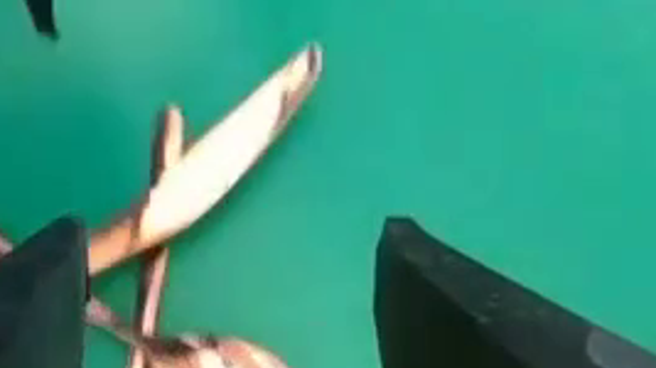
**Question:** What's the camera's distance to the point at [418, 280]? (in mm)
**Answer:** 93 mm.

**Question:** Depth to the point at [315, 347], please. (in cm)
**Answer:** 27.1 cm.

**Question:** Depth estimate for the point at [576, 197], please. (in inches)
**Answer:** 12.0 in.

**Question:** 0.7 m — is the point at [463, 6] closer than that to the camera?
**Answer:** Yes.

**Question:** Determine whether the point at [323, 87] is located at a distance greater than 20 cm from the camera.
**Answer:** Yes.

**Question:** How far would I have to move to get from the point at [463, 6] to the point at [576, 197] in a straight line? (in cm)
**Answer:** 9.1 cm.

